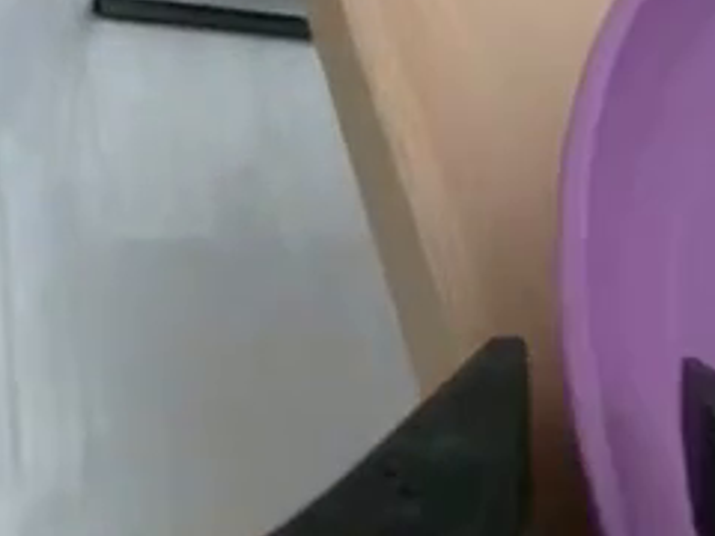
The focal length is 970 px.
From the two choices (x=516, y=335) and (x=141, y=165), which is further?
(x=141, y=165)

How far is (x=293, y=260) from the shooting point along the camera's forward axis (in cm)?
29.9

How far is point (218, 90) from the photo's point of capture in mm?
330

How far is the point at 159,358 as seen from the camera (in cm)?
26.6

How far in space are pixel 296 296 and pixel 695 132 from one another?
6.75 inches

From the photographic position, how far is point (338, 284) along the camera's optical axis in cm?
29.9

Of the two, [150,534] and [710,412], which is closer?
[710,412]

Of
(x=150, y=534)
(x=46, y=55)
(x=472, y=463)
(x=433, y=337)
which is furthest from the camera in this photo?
(x=46, y=55)

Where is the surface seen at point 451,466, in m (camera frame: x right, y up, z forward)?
(0.007, -0.015, 0.074)

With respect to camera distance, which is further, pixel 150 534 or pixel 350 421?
pixel 350 421

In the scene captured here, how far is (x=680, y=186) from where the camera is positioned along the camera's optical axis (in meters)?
0.13

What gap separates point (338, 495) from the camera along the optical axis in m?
0.07

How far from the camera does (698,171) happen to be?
13.5cm

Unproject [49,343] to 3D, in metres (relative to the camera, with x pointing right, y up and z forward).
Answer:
(-0.077, -0.019, 0.259)

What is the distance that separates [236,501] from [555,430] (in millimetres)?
154

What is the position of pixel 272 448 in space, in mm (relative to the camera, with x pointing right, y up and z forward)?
(-21, -47, 261)

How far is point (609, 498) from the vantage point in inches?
3.75

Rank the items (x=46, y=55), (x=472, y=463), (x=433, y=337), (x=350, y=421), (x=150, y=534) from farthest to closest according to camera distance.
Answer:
1. (x=46, y=55)
2. (x=350, y=421)
3. (x=150, y=534)
4. (x=433, y=337)
5. (x=472, y=463)

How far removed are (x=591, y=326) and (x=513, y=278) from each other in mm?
17

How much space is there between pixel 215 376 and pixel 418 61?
14.7cm

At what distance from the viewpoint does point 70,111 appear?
0.998 feet

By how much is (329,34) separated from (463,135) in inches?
1.07
